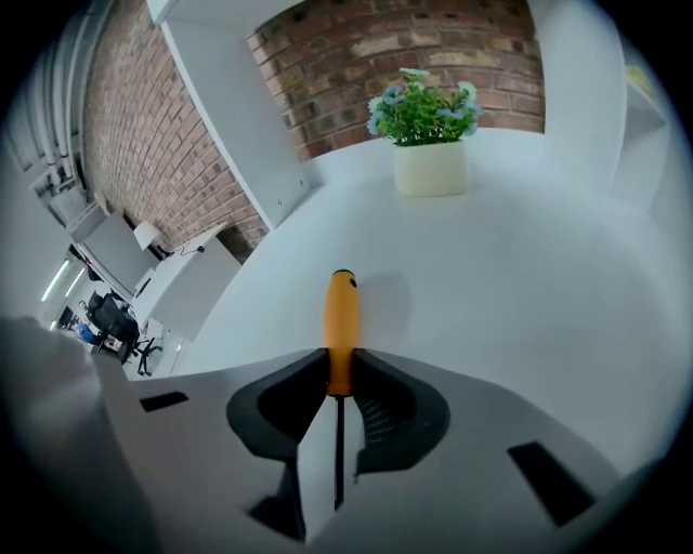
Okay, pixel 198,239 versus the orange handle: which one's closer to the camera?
The orange handle, by the look of it.
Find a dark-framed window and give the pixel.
The camera can't see the dark-framed window from here.
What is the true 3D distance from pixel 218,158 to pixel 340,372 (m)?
About 0.838 m apart.
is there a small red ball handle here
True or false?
false
